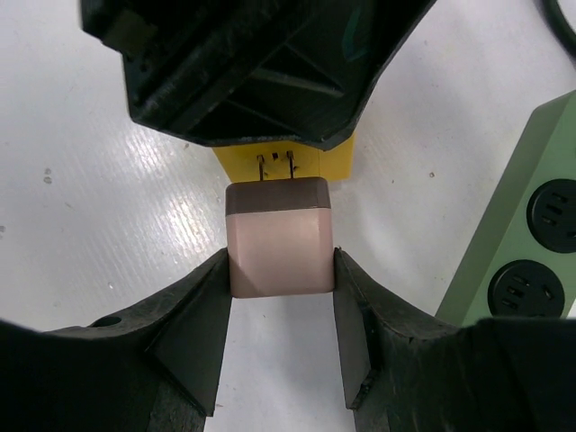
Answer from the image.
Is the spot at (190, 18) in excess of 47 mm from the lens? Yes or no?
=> Yes
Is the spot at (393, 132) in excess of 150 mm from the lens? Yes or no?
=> Yes
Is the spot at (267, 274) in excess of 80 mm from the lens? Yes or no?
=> Yes
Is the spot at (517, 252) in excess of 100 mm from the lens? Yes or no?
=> Yes
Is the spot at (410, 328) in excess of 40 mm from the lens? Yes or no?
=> Yes
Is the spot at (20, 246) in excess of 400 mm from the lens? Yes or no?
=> No
